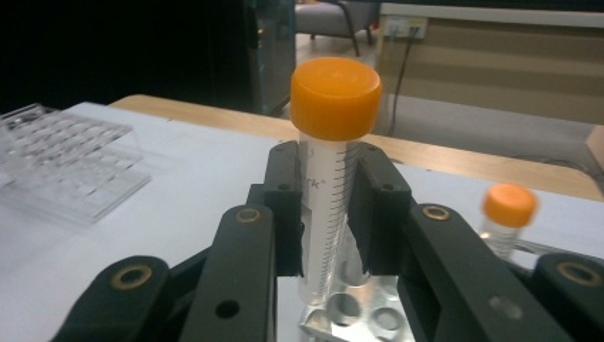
- Need depth of point (x=348, y=187) from the camera. [cm]
- 8.8 centimetres.
- I need to know which is nearer the camera, point (x=419, y=29) or point (x=30, y=254).
- Point (x=30, y=254).
- Point (x=383, y=34) is less than 340 centimetres from camera, true? True or false?
- True.
- What distance separates point (x=220, y=245) from the camera? [cm]
- 6.2 centimetres.
